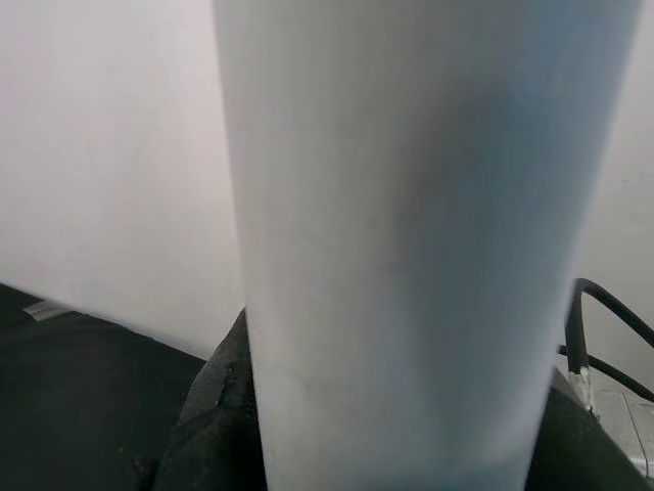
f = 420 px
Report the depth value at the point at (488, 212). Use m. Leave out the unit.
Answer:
0.059
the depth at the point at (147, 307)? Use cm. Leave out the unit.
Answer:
50.1
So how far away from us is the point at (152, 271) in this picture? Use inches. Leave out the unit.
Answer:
18.6
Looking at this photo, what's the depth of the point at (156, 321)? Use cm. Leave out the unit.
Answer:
50.4
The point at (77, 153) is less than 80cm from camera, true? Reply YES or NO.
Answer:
YES.
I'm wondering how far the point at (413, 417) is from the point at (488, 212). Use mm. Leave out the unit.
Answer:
32
